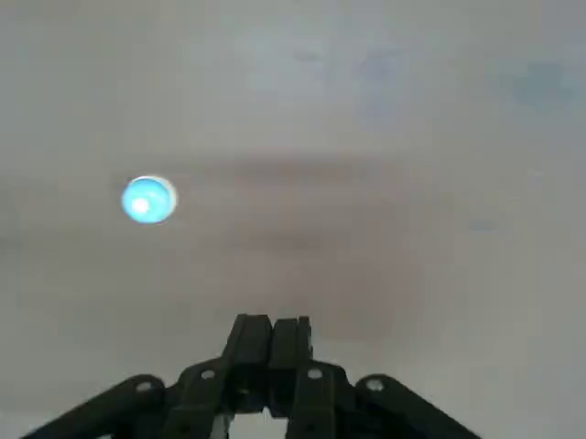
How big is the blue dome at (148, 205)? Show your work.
Actual size ≈ 5.9 cm
Edge pixels: (148, 176), (148, 222)
Apparent size = 222 - 176 = 46 px
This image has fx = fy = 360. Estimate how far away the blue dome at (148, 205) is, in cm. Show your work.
Distance from the camera = focal length × actual size / apparent size = 360 × 5.9 / 46 = 46.2 cm
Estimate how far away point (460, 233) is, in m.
0.50
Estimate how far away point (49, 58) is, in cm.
41.9
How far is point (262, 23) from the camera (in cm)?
41.1
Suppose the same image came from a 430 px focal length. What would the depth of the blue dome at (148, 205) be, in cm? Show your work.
Distance from the camera = focal length × actual size / apparent size = 430 × 5.9 / 46 = 55.2 cm
